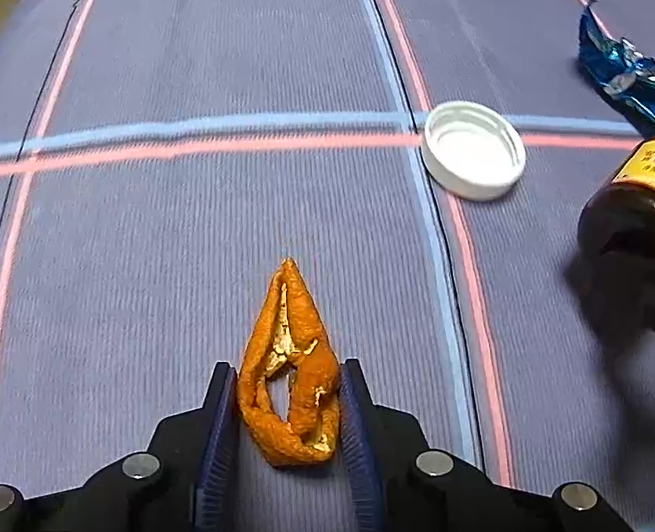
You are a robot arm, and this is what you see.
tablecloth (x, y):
(208, 33)
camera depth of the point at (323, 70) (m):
0.19
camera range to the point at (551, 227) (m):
0.17
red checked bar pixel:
no red checked bar in this image
